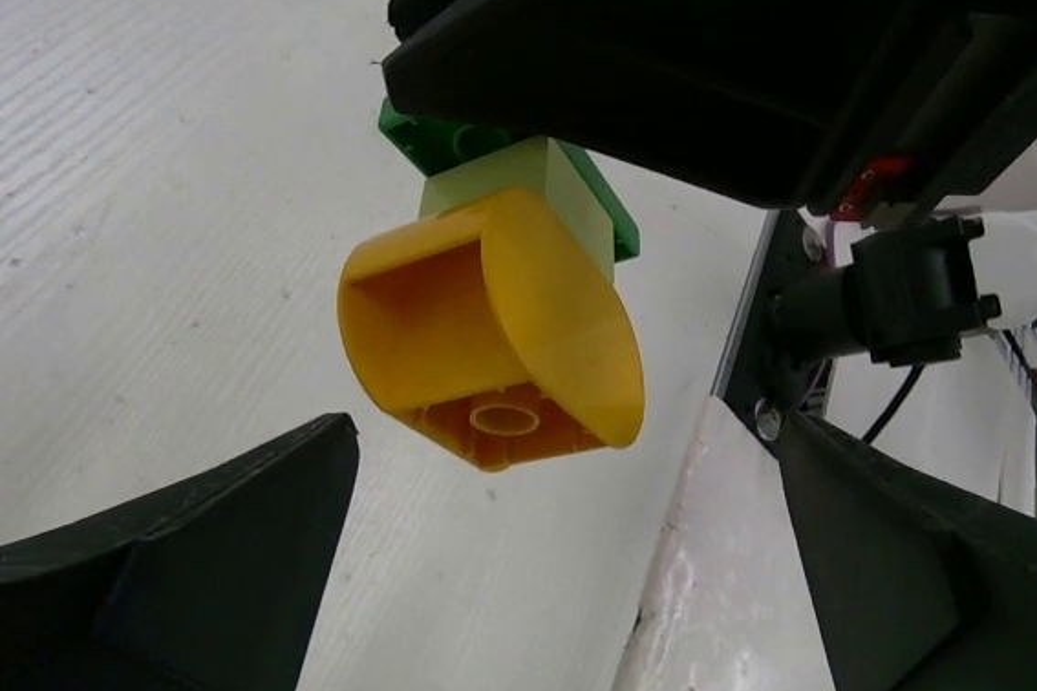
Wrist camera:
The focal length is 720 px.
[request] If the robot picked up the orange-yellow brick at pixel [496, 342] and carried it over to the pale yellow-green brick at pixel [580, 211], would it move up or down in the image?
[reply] up
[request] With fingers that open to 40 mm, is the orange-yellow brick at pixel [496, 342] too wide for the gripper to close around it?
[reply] yes
